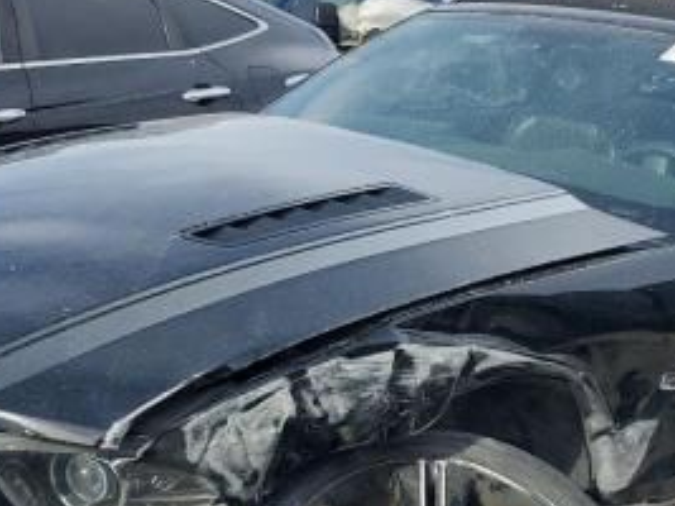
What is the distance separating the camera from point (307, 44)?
232 inches

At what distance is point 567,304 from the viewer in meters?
2.61

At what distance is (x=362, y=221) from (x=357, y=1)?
887 centimetres

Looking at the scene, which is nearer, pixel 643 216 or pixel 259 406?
pixel 259 406

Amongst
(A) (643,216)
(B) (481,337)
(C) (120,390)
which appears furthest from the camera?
(A) (643,216)

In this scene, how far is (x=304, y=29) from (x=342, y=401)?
3.91 m

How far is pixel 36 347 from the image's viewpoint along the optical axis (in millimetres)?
2148

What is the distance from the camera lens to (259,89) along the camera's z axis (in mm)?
5462

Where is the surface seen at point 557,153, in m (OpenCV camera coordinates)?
(0.57, -0.26, 3.29)

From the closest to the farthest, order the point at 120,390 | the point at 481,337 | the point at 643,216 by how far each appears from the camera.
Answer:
1. the point at 120,390
2. the point at 481,337
3. the point at 643,216

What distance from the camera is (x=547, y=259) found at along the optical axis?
105 inches

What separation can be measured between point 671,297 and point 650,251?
116mm

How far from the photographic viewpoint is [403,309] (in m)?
2.40

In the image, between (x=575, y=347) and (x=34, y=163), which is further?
(x=34, y=163)

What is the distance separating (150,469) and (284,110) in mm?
2044

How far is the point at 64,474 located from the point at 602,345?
1.19 metres

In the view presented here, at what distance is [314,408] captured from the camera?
227 centimetres

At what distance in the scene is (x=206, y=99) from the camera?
519cm

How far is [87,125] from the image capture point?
4.79 meters

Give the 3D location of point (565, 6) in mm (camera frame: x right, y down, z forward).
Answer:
(693, -745, 3923)

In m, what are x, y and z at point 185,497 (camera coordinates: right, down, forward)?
(-0.26, 0.41, 2.13)

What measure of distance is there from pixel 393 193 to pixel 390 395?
0.63 m
